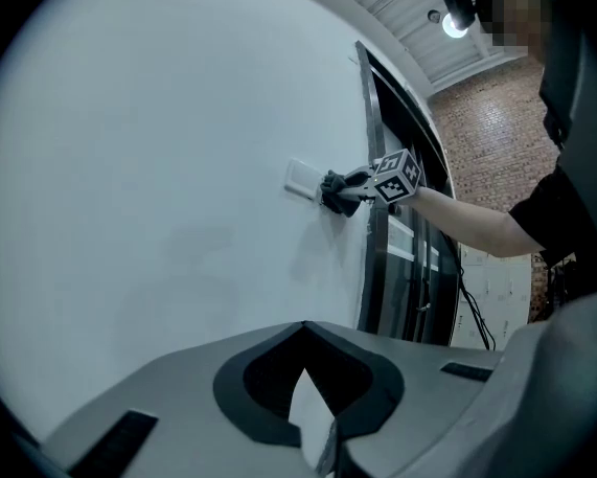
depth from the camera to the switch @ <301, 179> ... 0.363 metres
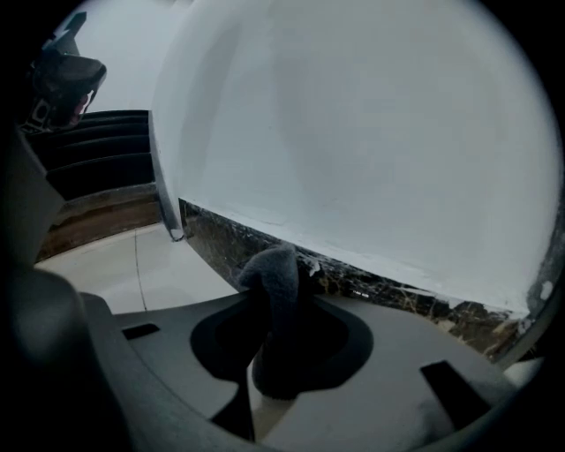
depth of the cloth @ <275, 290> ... 0.094 metres
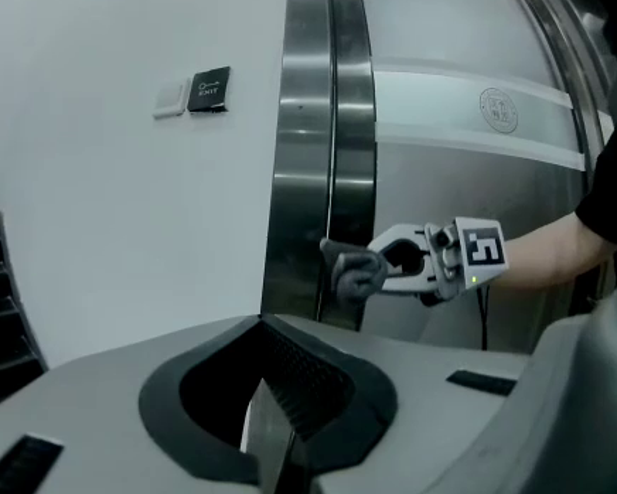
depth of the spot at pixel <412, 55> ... 0.382 metres
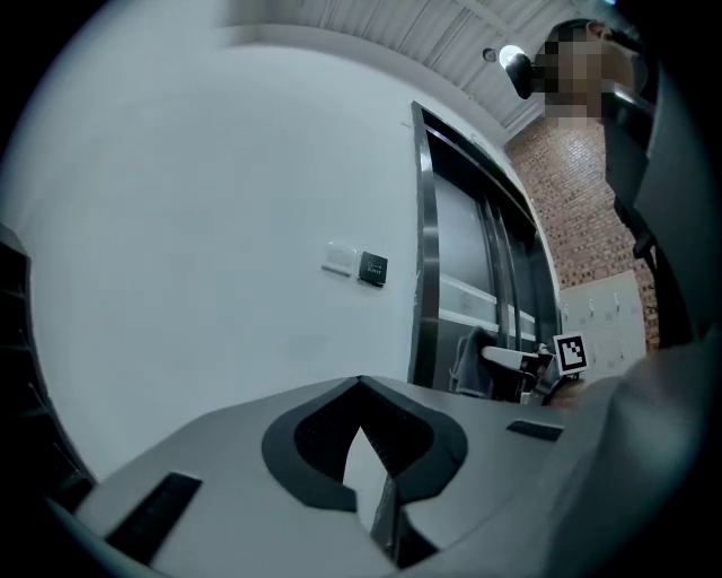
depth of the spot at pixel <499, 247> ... 1.083 metres
